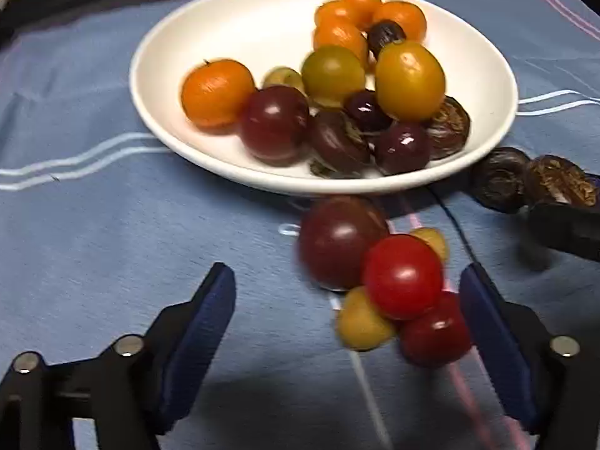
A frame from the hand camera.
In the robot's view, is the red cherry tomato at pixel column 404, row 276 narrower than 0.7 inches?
no
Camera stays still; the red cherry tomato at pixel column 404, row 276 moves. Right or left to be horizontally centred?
left
